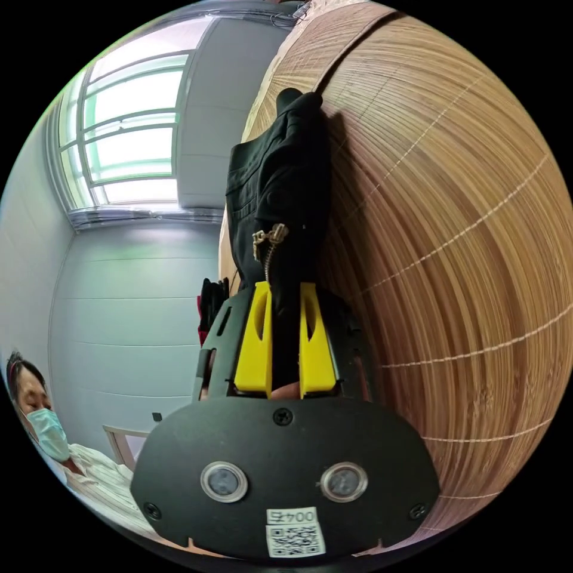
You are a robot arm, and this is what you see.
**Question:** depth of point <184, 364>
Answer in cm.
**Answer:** around 154.4cm

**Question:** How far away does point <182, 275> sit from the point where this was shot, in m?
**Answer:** around 1.891m

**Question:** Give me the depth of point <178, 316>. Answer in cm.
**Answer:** around 170.9cm

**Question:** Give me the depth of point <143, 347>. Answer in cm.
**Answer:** around 139.9cm

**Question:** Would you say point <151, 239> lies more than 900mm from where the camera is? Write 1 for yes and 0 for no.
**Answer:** 1

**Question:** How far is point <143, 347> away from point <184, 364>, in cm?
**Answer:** around 52.5cm

